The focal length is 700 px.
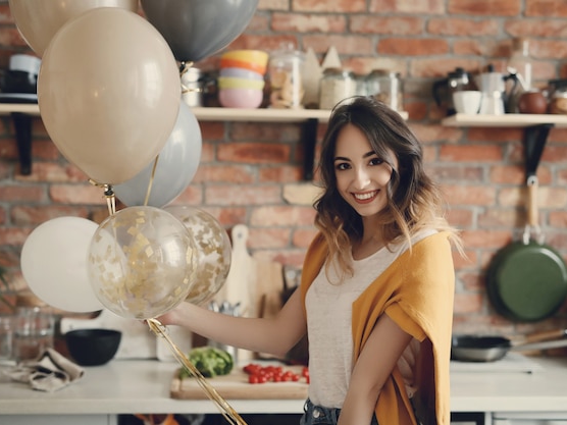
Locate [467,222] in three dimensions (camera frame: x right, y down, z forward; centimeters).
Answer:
(69, 4, 260)

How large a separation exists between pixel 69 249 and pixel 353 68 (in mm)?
1487

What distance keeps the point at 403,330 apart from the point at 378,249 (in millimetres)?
221

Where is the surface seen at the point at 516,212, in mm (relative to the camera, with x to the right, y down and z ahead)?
(876, 0, 2610)

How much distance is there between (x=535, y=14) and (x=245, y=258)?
1.40 metres

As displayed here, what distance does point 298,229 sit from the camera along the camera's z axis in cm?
258

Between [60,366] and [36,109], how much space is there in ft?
2.73

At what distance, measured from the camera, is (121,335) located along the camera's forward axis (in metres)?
2.49

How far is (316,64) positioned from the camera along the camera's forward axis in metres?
2.50

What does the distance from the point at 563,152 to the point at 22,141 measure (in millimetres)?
1975

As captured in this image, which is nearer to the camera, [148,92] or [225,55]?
[148,92]

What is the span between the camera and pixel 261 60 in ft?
7.81

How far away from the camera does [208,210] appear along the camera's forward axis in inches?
102

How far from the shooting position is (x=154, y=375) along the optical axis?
90.0 inches

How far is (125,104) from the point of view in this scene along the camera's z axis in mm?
1073

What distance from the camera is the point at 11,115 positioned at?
2.38 m

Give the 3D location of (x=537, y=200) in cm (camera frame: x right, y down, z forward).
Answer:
(96, -5, 261)

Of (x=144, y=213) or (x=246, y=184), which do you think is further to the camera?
(x=246, y=184)

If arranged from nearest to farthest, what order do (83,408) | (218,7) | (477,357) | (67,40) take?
(67,40) → (218,7) → (83,408) → (477,357)

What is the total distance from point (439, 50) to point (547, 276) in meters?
0.92

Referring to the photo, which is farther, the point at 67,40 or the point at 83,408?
the point at 83,408

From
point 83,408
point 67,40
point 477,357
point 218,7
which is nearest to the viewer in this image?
point 67,40

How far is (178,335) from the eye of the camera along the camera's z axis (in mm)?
2508
